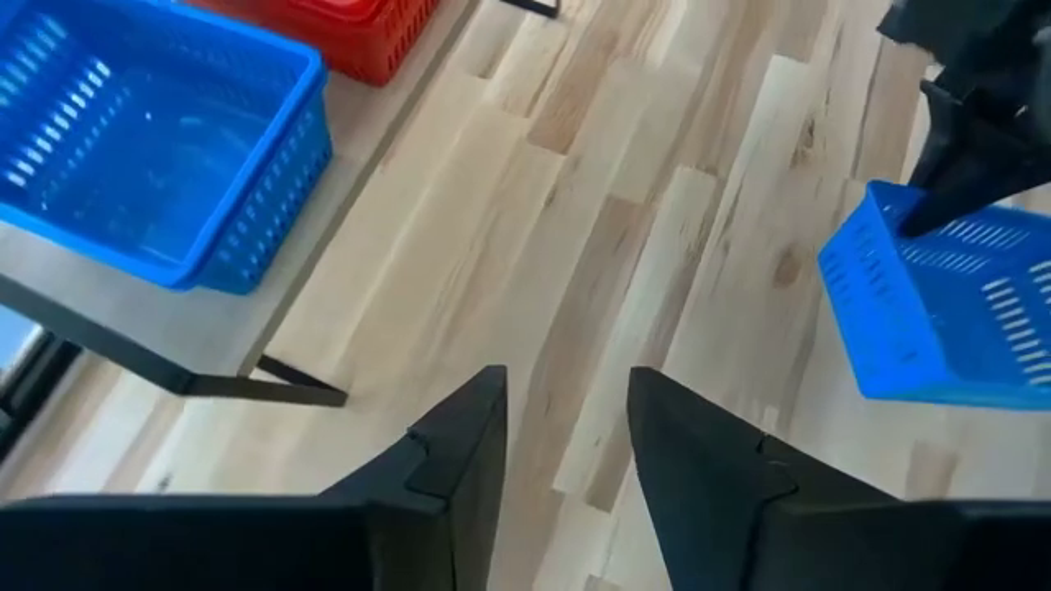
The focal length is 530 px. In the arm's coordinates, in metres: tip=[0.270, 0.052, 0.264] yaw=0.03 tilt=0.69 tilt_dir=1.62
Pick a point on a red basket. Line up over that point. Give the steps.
Red basket: at (363, 32)
Where the gripper would land: (550, 460)
Offset right in the picture ≈ -0.087 m
Offset up in the picture ≈ 0.176 m
Picture right, in the arm's axes = (cos(yaw), sin(yaw)) = (cos(0.03), sin(0.03)) = (1.000, 0.030)
Picture up, in the arm's axes = (-sin(yaw), cos(yaw)) = (-0.030, 1.000)
Move = offset right · picture right + offset up · picture up = -0.087 · (1.000, 0.030) + 0.176 · (-0.030, 1.000) = (-0.092, 0.173) m
Goal = tip + move = (0.270, 0.052) + (-0.092, 0.173) = (0.178, 0.225) m
Distance to move = √((-0.092)² + 0.173²) = 0.196 m
Lined up to begin with (within 0.02 m)? 0.196 ≥ 0.02, so no
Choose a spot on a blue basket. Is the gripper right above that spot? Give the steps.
Blue basket: at (166, 132)
Where the gripper would land: (550, 460)
Offset right in the picture ≈ -0.207 m
Offset up in the picture ≈ 0.160 m
Picture right, in the arm's axes = (cos(yaw), sin(yaw)) = (cos(0.03), sin(0.03)) = (1.000, 0.030)
Picture up, in the arm's axes = (-sin(yaw), cos(yaw)) = (-0.030, 1.000)
Move = offset right · picture right + offset up · picture up = -0.207 · (1.000, 0.030) + 0.160 · (-0.030, 1.000) = (-0.212, 0.154) m
Goal = tip + move = (0.270, 0.052) + (-0.212, 0.154) = (0.058, 0.206) m
Distance to move = √((-0.212)² + 0.154²) = 0.262 m
Lined up (within 0.02 m)? 0.262 ≥ 0.02, so no
